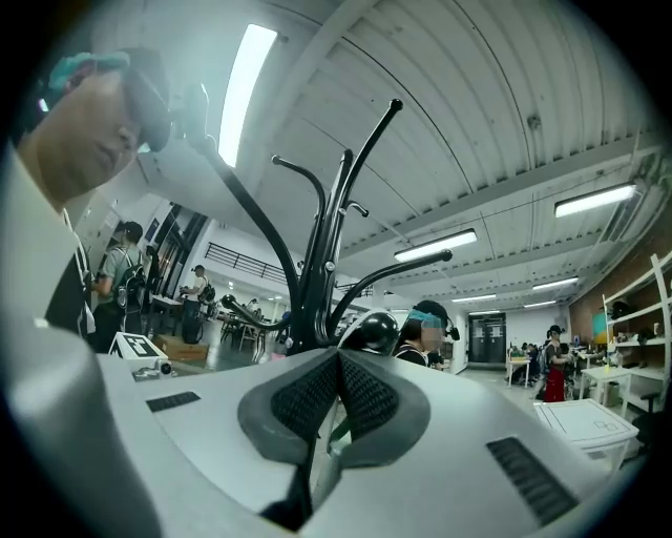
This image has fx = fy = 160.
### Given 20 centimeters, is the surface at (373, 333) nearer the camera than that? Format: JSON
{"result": true}

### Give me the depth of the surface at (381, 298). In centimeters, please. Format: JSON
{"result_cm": 354.6}

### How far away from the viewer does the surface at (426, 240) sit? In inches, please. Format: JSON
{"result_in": 91.5}

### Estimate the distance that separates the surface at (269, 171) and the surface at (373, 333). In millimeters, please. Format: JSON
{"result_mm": 2185}

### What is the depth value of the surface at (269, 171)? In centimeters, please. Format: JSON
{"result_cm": 168.0}

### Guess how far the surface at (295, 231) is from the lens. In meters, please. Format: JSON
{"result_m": 2.925}

